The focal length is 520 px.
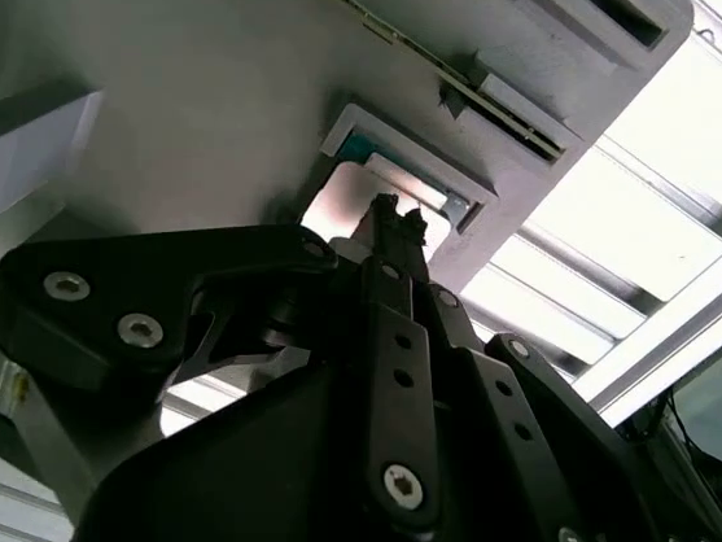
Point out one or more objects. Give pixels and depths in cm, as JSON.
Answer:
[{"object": "bright cpu", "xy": [351, 196], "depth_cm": 16.3}]

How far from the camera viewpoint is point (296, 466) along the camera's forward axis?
2.67 inches

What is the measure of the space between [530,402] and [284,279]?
57 millimetres

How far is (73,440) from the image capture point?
0.212 ft

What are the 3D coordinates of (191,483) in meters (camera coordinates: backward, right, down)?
(-0.059, -0.020, 0.025)

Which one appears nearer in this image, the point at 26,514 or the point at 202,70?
the point at 202,70

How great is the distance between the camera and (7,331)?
70 mm

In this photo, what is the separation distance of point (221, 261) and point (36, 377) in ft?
0.120

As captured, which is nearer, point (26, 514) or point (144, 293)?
point (144, 293)

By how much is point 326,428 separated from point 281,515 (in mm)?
17

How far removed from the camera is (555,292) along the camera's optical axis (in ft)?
0.677

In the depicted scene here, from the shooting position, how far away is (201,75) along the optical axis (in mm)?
157

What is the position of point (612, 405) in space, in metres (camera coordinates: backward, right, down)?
(-0.236, 0.115, 0.061)

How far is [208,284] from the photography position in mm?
92

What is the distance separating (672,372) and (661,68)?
13.4 centimetres

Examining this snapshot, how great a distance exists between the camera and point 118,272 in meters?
0.081

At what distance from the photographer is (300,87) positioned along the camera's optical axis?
0.522 ft

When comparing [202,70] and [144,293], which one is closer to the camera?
[144,293]
